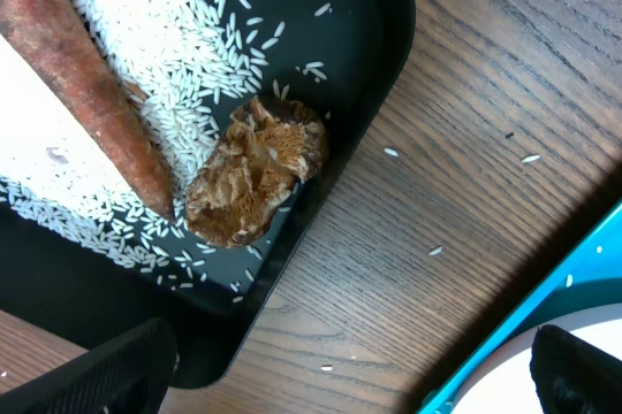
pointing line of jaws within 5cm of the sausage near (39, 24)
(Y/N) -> N
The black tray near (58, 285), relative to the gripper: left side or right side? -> left
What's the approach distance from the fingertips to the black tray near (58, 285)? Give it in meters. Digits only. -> 0.066
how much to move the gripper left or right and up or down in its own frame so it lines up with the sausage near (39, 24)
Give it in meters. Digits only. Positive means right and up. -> (-0.105, 0.073)
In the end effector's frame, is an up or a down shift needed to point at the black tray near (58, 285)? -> down
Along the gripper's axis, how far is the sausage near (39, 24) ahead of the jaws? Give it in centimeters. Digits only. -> 6.8
